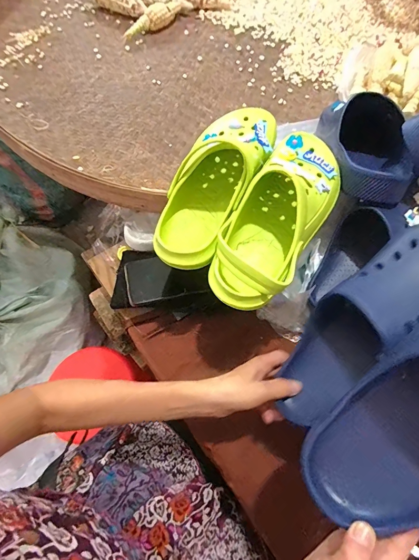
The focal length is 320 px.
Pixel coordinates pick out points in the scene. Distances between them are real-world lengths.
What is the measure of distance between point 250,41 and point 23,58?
22.86 inches

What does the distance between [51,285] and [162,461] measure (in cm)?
79.7

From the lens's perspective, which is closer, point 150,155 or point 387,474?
point 387,474

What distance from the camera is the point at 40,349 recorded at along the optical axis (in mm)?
1025

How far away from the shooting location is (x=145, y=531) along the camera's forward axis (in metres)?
0.426

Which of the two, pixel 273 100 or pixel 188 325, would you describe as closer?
pixel 188 325

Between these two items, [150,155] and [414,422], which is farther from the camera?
[150,155]

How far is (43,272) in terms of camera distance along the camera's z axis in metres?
1.198

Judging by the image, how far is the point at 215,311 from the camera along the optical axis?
0.542 meters

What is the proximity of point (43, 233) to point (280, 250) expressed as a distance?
1.070m

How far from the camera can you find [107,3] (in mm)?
869

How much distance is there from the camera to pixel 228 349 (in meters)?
0.535

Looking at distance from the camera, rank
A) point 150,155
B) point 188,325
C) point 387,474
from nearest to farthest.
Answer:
1. point 387,474
2. point 188,325
3. point 150,155

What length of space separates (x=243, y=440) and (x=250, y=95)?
73.4 centimetres

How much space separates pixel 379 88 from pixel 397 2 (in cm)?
51.8

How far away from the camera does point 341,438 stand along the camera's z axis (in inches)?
10.80

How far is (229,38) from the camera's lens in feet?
2.686

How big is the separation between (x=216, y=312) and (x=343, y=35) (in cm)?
82.5

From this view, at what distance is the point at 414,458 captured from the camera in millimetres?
249

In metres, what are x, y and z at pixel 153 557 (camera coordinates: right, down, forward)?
(-0.072, 0.356, 0.406)

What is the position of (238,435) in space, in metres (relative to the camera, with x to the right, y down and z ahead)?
(0.043, 0.230, 0.469)

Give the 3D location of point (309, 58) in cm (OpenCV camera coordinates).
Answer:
(25.2, -55.6, 79.4)

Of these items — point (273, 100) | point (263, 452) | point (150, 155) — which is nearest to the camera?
point (263, 452)
